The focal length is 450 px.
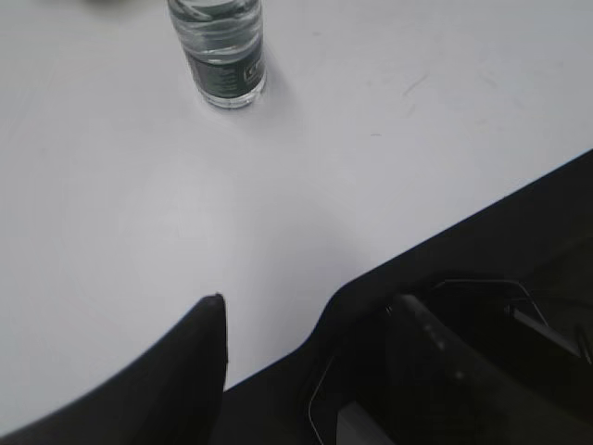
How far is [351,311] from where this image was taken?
354 mm

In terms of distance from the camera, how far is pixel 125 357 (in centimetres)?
33.8

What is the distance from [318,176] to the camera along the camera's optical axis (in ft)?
1.235

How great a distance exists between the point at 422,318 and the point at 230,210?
0.277 m

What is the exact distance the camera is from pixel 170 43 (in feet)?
1.308

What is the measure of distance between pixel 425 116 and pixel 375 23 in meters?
0.097

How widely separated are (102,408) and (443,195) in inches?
13.55

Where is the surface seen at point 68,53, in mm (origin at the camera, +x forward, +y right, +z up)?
(392, -195, 130)

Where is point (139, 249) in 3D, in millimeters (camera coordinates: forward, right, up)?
(357, -123, -34)

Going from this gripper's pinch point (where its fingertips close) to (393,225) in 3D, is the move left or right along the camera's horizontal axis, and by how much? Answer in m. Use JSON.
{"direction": "right", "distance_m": 0.075}

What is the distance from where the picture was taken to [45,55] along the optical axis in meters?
0.391

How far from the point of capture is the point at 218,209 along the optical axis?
0.366 meters

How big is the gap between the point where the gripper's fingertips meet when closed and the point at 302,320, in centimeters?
23.6

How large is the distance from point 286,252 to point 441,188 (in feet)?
0.455

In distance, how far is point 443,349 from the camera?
89 mm

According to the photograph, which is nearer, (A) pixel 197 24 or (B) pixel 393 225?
(A) pixel 197 24

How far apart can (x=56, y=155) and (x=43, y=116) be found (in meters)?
0.036

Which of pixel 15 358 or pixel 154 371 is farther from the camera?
pixel 15 358

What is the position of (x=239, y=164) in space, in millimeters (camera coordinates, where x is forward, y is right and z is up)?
(376, -47, 34)

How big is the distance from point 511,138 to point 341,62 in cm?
16.0

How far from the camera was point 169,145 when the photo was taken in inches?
14.85

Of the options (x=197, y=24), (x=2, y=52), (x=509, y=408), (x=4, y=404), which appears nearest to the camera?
(x=509, y=408)

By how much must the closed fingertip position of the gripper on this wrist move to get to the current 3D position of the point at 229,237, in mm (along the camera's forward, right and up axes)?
(242, -56, 10)

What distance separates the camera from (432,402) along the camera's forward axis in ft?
0.286

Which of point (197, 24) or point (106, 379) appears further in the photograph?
point (106, 379)

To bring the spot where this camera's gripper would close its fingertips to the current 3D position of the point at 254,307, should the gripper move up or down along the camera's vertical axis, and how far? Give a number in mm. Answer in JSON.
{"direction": "down", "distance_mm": 43}

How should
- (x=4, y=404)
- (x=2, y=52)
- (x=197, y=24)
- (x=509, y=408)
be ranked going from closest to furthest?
(x=509, y=408), (x=197, y=24), (x=4, y=404), (x=2, y=52)
